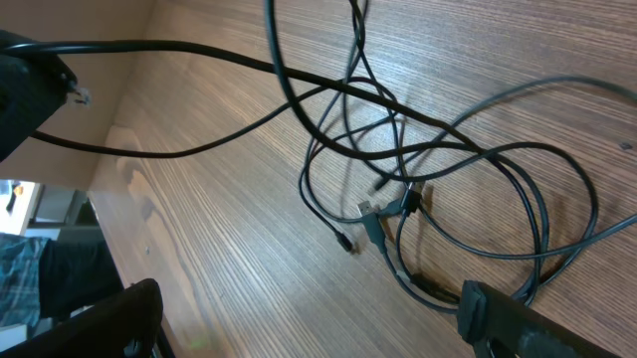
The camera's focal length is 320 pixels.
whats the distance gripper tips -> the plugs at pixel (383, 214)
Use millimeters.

211

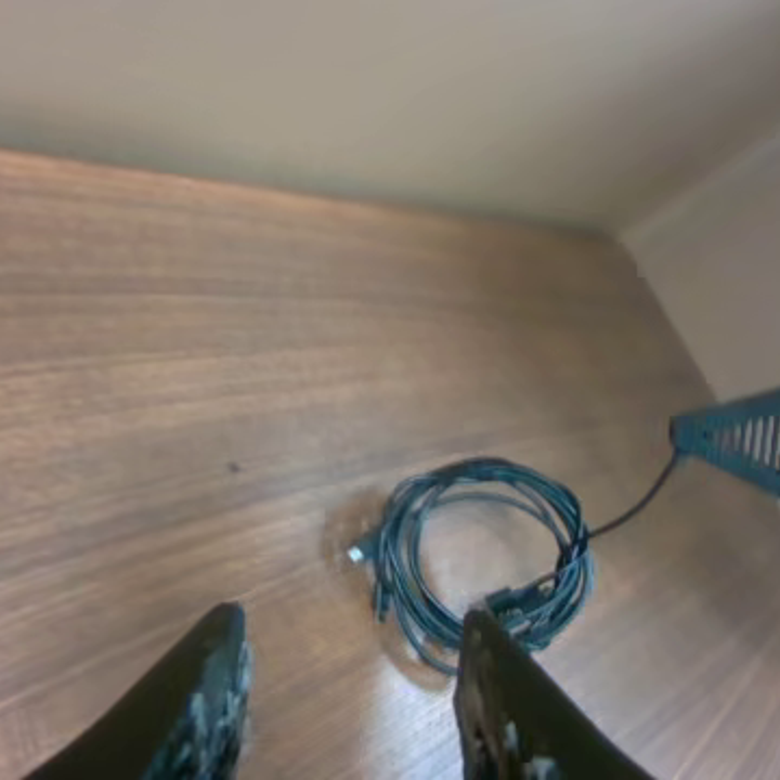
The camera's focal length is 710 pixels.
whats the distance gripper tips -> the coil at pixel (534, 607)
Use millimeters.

370

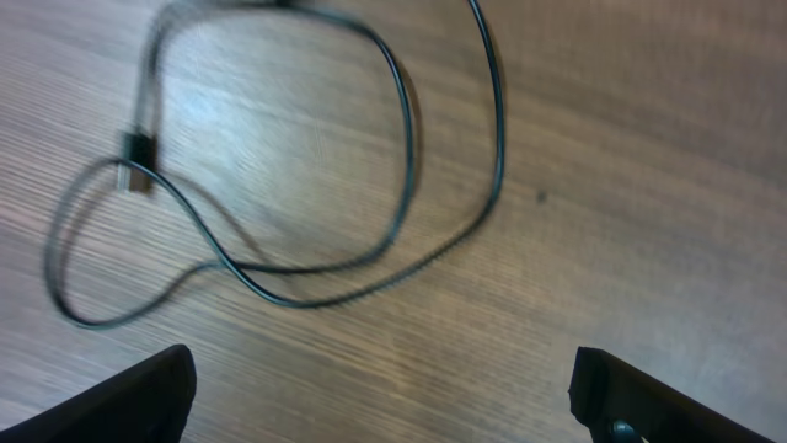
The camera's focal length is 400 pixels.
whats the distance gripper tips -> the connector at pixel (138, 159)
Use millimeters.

175

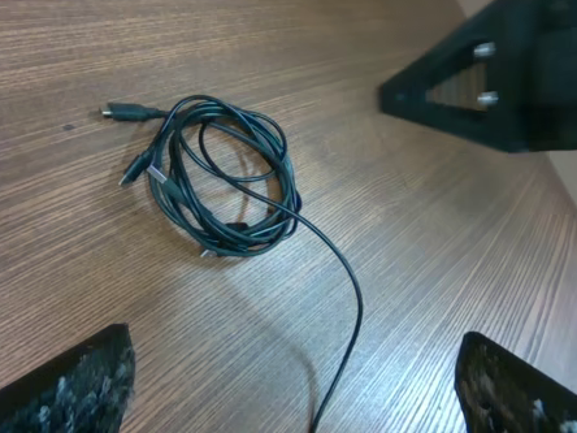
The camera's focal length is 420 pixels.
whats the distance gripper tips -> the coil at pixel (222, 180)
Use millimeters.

236

